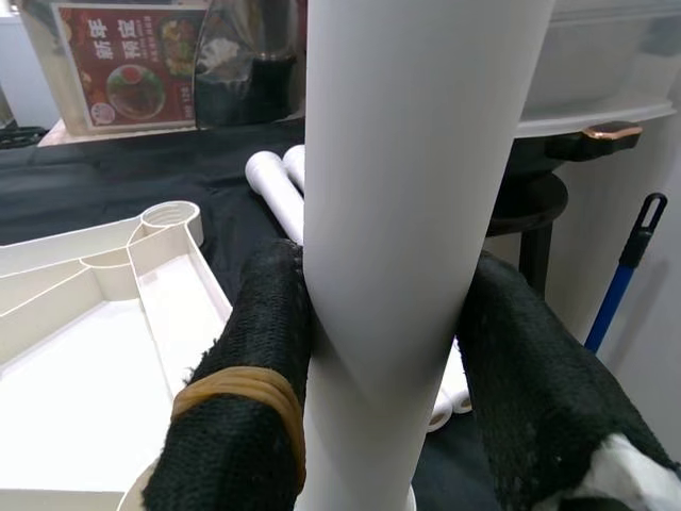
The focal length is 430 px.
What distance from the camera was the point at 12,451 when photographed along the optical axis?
228mm

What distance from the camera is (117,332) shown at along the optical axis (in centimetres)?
29.9

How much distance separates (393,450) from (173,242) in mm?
319

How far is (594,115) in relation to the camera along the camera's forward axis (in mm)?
477

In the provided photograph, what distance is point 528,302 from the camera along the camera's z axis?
0.071 meters

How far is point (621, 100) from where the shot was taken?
514 mm

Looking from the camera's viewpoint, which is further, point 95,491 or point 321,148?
point 95,491

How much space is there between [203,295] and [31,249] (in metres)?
0.152

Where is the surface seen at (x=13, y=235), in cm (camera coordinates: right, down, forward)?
(-32.6, -1.5, 42.4)

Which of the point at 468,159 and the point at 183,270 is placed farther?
the point at 183,270

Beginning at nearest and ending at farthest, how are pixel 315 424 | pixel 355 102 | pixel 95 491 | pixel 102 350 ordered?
pixel 355 102, pixel 315 424, pixel 95 491, pixel 102 350

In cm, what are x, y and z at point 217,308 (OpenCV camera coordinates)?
(-9.1, 4.2, 31.4)

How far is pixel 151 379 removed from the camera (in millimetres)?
259

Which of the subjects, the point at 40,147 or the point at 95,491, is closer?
the point at 95,491

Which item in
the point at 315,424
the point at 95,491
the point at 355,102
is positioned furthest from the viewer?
the point at 95,491

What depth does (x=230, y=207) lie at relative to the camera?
0.485 m

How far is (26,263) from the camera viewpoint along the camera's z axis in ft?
1.116

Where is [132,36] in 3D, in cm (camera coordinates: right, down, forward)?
(-33.5, -34.2, 68.3)

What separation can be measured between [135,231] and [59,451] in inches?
7.68

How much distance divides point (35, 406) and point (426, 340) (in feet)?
0.897

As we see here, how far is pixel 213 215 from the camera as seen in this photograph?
466mm

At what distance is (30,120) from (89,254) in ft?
1.989

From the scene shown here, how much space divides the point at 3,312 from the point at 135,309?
0.091 metres
